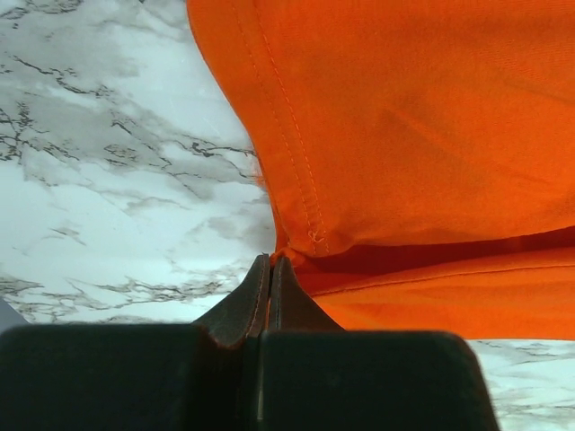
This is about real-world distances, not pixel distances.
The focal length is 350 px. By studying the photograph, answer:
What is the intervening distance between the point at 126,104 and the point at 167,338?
0.13 meters

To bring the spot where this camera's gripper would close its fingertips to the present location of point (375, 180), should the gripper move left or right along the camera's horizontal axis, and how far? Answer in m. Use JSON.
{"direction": "right", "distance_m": 0.043}

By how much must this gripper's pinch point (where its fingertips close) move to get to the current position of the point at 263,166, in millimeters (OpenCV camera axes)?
(-5, -41, 1)

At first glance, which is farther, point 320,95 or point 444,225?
point 444,225

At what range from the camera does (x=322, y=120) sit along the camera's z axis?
0.14 metres

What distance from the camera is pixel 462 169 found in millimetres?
146

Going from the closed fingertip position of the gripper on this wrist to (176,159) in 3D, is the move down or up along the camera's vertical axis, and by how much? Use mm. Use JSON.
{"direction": "up", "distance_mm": 45}

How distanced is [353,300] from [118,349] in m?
0.17

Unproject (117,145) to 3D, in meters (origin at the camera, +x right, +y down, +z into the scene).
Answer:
(-0.075, -0.032, 0.151)

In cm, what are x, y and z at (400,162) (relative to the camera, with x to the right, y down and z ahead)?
(4.6, -2.4, 14.5)

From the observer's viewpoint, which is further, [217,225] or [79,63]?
[217,225]

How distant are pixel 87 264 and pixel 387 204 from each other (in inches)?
7.02

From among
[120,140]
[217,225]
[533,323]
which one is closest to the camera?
[120,140]

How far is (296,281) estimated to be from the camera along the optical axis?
11.4 cm

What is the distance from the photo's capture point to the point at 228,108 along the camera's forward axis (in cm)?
13.6

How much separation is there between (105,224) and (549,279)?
0.756 ft

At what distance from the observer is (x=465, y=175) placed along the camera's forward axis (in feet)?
0.48

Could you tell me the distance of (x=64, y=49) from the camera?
12.5 centimetres

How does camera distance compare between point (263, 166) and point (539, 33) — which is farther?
point (263, 166)

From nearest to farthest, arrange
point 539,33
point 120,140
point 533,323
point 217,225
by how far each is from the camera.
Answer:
1. point 539,33
2. point 120,140
3. point 217,225
4. point 533,323

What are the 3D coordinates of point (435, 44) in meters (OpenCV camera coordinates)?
(0.048, -0.058, 0.115)

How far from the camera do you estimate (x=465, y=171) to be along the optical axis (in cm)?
14.6

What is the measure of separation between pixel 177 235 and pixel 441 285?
0.460ft

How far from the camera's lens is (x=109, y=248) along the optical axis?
0.20 metres

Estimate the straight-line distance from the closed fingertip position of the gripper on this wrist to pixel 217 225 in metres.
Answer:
0.05

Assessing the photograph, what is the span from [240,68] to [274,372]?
0.12 meters

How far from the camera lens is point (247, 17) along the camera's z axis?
11.3 centimetres
